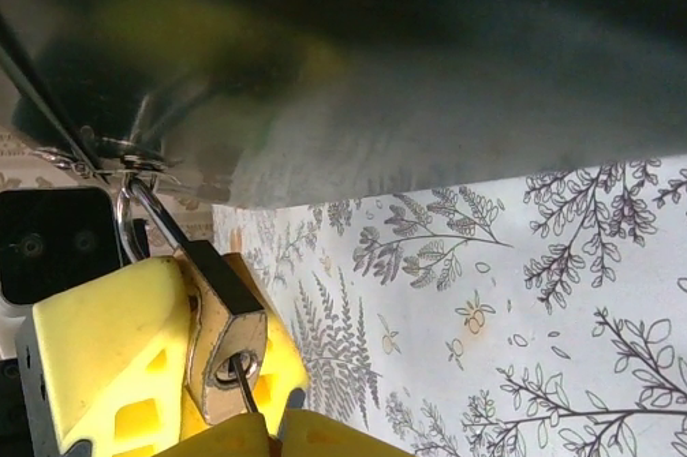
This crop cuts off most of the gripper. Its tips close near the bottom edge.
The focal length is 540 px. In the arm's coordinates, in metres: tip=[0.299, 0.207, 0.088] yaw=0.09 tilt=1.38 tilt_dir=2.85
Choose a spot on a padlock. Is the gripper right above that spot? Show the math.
Padlock: pixel (228, 340)
Spot straight below the gripper: (633, 398)
Error right in the picture ≈ -0.009 m
Error up in the picture ≈ 0.016 m
Picture right, in the arm's axes = (cos(yaw), sin(yaw)) = (cos(0.09), sin(0.09)) = (0.996, 0.090)
Picture up, in the arm's axes = (-sin(yaw), cos(yaw)) = (-0.090, 0.996)
Move = error right × picture right + error up × picture up = -0.009 × (0.996, 0.090) + 0.016 × (-0.090, 0.996) = (-0.010, 0.015) m
New position = tip + move = (0.299, 0.207) + (-0.010, 0.015) = (0.289, 0.222) m
Length of the move = √((-0.010)² + 0.015²) = 0.018 m
Lined up (within 0.02 m)? 0.018 < 0.02, so yes
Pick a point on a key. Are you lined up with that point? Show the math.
Key: pixel (245, 385)
Spot straight below the gripper: (633, 398)
Error right in the picture ≈ -0.017 m
Error up in the picture ≈ 0.004 m
Picture right, in the arm's axes = (cos(yaw), sin(yaw)) = (cos(0.09), sin(0.09)) = (0.996, 0.090)
Picture up, in the arm's axes = (-sin(yaw), cos(yaw)) = (-0.090, 0.996)
Move = error right × picture right + error up × picture up = -0.017 × (0.996, 0.090) + 0.004 × (-0.090, 0.996) = (-0.017, 0.002) m
New position = tip + move = (0.299, 0.207) + (-0.017, 0.002) = (0.282, 0.209) m
Length of the move = √((-0.017)² + 0.002²) = 0.017 m
Lined up (within 0.02 m)? 0.017 < 0.02, so yes
